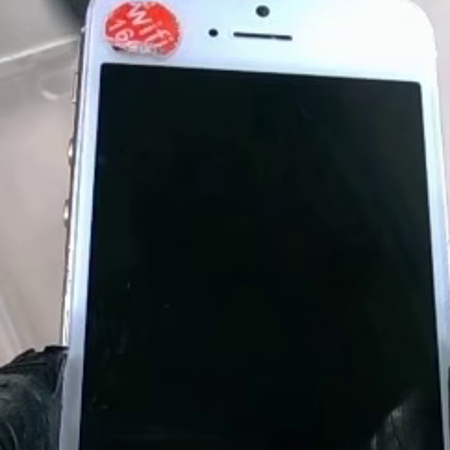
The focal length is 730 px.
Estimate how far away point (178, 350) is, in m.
0.10
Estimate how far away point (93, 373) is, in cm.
9.9
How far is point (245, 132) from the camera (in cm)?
11.1
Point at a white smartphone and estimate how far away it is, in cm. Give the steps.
Position in the image: (254, 378)
Edges: (69, 373), (447, 373)
Size in the image = 447 − 69 = 378 px
Actual size ≈ 5.2 cm
Distance from the camera = focal length × actual size / size in the image = 730 × 5.2 / 378 = 10.0 cm
